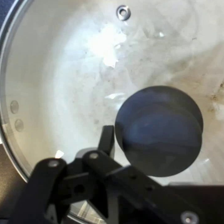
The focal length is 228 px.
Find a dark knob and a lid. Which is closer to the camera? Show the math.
Dark knob: pixel (159, 130), depth ≈ 15.3 cm
Lid: pixel (156, 73), depth ≈ 25.0 cm
Compare the depths: 15.3 < 25.0
Closer: dark knob
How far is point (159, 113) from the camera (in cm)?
15.1
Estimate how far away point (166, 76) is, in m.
0.250
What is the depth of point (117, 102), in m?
0.261
